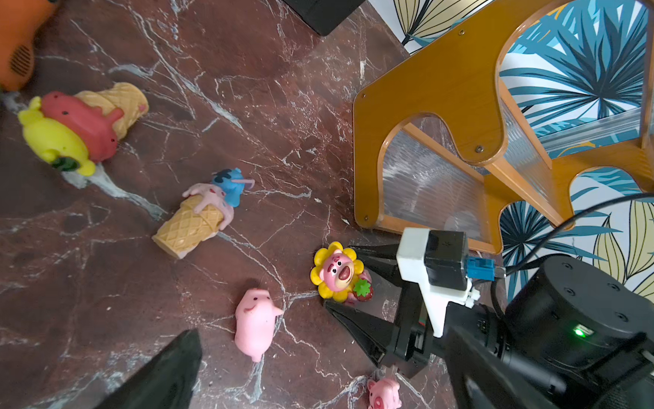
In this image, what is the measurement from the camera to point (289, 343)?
244mm

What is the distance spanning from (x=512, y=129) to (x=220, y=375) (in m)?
0.456

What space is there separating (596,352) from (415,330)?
0.118 meters

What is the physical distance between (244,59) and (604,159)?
27.21 inches

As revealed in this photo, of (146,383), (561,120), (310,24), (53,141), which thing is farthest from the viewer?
(561,120)

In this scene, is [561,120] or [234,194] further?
[561,120]

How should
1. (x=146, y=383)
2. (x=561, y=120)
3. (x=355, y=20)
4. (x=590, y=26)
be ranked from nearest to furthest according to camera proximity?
(x=146, y=383), (x=355, y=20), (x=590, y=26), (x=561, y=120)

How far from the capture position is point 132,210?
178 mm

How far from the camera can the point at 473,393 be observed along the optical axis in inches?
3.30

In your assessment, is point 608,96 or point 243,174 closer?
point 243,174

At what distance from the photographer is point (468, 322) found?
0.235 meters

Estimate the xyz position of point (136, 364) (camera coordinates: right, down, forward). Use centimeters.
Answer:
(-12.5, 9.8, 16.7)

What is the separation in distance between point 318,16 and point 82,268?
34.5 cm

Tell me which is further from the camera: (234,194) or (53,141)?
(234,194)

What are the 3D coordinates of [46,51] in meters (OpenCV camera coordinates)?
(-0.184, -0.094, 0.159)

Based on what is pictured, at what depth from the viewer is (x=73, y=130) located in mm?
136

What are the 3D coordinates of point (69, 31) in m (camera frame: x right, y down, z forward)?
(-0.178, -0.113, 0.168)

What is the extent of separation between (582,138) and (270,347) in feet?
3.128

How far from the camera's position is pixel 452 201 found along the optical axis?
559 mm

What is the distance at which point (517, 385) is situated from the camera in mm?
68

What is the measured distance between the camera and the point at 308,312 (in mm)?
265

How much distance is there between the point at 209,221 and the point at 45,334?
102 mm

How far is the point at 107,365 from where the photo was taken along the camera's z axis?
158mm
